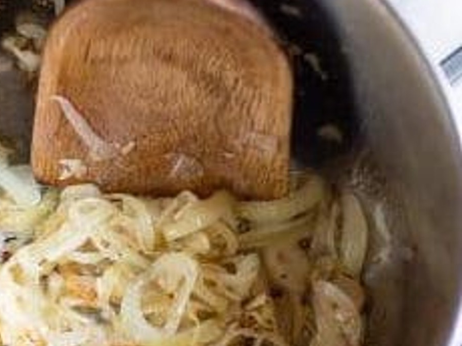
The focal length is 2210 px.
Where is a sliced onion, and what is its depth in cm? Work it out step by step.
Position in the image: (284, 204)
Edges: (243, 218), (327, 190)
Size in pixels = sqrt((327 - 243)^2 + (218 - 190)^2) = 89 px
True size: about 2.5 cm
Depth = focal length * true size / size in pixels = 2210 * 2.5 / 89 = 62.1 cm
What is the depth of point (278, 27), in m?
0.615
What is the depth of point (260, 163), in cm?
62.6
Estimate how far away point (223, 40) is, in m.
0.609
